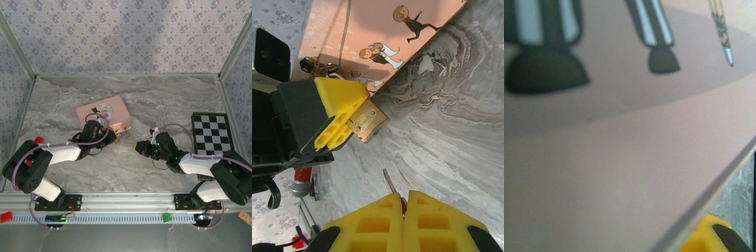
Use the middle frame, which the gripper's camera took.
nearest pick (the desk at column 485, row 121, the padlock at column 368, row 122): The desk
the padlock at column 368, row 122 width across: 1.1in
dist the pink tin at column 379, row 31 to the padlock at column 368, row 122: 2.8in
